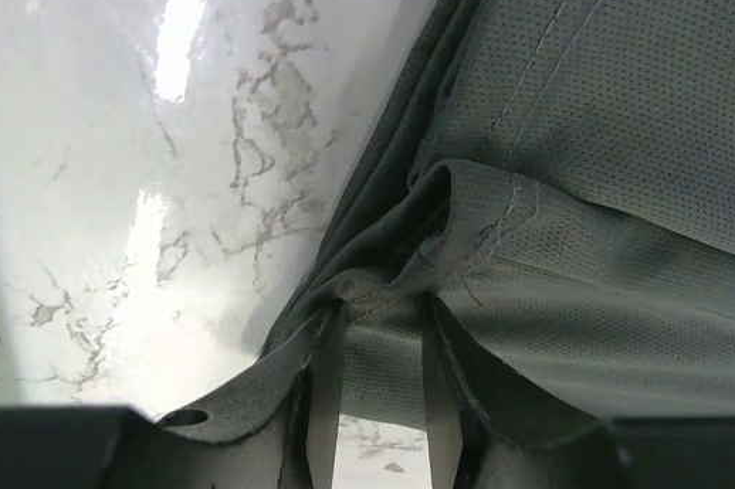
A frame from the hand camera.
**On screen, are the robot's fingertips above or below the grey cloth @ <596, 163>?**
The robot's fingertips appear below the grey cloth @ <596, 163> in the photo.

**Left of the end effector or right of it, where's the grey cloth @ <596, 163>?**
right

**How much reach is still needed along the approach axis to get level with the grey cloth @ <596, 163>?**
Close to 1.2 centimetres.

